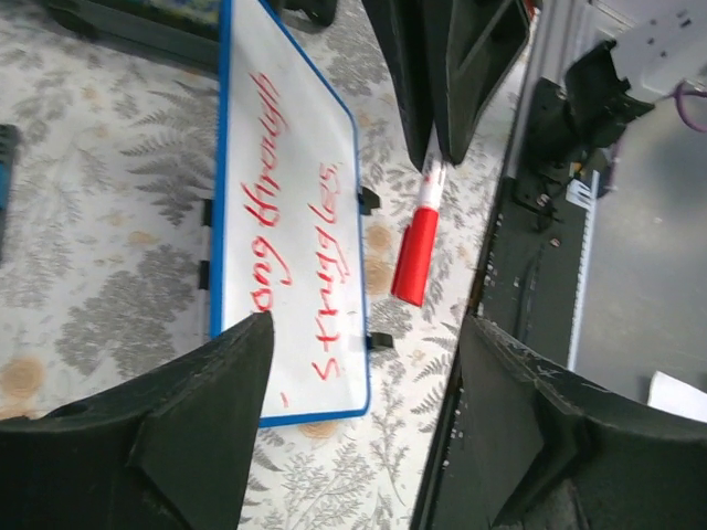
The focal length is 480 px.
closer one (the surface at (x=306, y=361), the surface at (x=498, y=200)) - the surface at (x=306, y=361)
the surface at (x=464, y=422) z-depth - 467 mm
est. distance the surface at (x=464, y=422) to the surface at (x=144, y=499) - 439 mm
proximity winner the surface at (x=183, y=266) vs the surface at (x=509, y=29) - the surface at (x=509, y=29)
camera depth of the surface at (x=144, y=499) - 70 mm
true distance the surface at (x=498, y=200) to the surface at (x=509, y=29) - 360 mm
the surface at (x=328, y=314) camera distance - 374 mm
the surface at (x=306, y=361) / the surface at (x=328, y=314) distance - 54 mm
